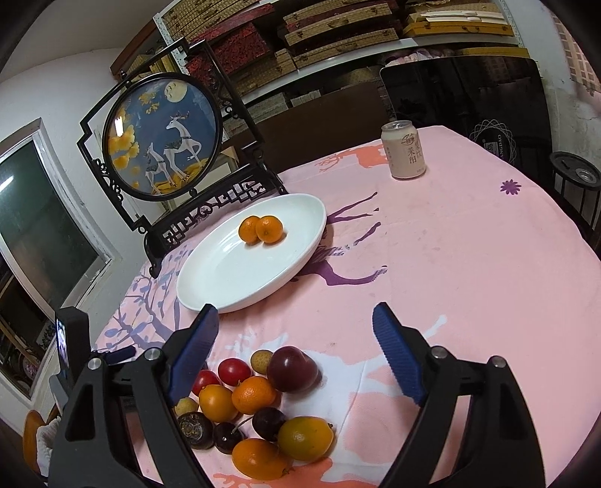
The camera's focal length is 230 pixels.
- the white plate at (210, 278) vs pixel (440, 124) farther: pixel (440, 124)
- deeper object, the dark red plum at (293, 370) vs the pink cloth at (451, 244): the pink cloth
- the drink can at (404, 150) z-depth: 31 cm
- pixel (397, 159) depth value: 33 cm
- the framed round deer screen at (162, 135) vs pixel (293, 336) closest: pixel (293, 336)
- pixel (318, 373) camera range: 17 cm
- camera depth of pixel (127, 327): 37 cm
